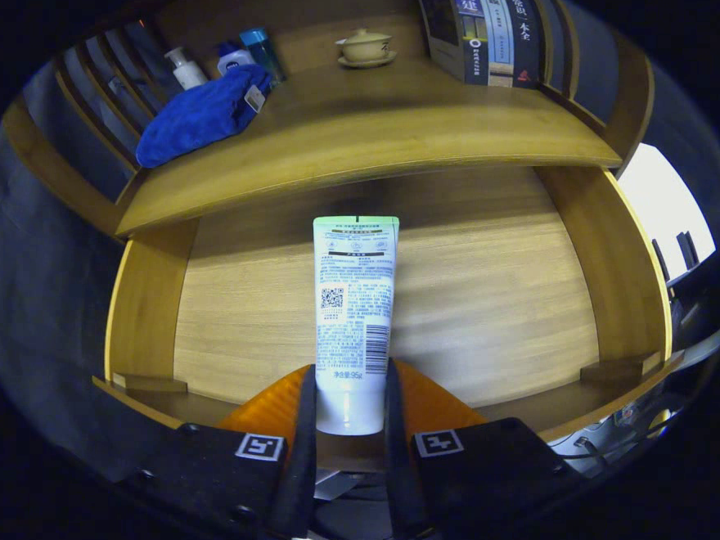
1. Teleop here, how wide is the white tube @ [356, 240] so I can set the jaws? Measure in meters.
Approx. 0.034 m.
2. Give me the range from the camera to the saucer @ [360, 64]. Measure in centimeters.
Approx. 28.4 cm.
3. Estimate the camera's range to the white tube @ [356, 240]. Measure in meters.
Approx. 0.125 m.
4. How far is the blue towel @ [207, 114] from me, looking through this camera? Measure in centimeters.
Approx. 21.2 cm.
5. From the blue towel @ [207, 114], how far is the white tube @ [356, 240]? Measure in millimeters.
Approx. 244 mm.
